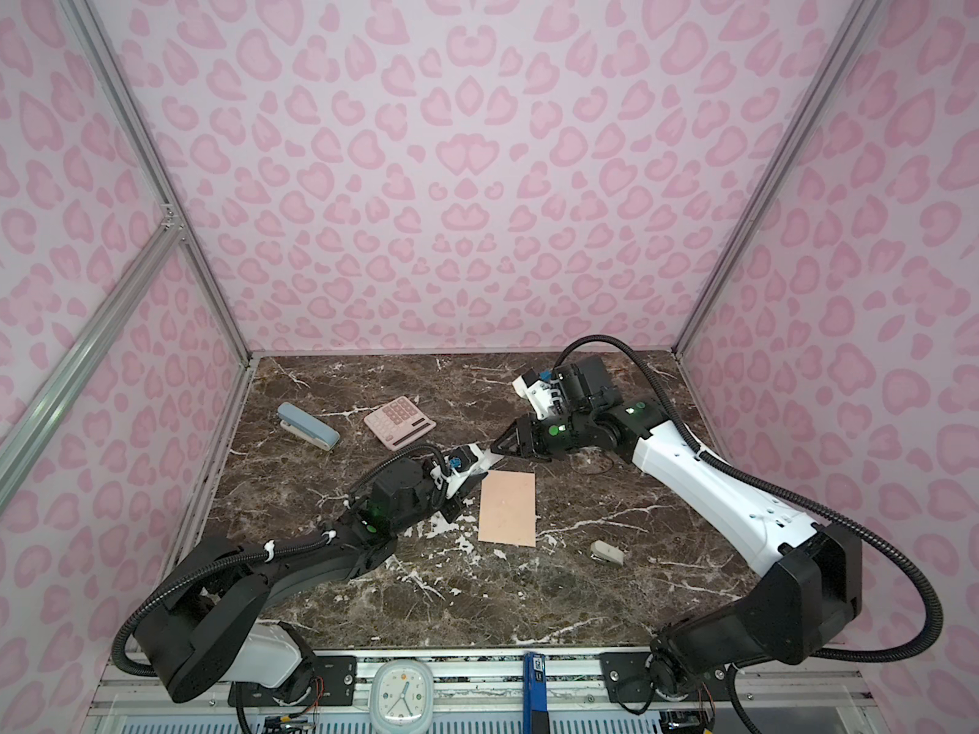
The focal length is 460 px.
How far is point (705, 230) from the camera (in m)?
1.009
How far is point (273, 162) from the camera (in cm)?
89.8
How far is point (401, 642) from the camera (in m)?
0.791
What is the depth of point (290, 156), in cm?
88.6
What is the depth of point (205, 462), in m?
1.082
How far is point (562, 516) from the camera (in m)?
0.933
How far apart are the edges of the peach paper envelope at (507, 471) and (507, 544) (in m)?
0.158
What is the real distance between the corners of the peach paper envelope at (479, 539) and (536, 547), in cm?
11.1
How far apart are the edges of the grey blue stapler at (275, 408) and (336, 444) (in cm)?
16.6
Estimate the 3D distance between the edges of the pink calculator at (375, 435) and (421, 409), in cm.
12.0
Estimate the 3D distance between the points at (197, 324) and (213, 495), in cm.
39.4
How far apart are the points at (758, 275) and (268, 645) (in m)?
1.134
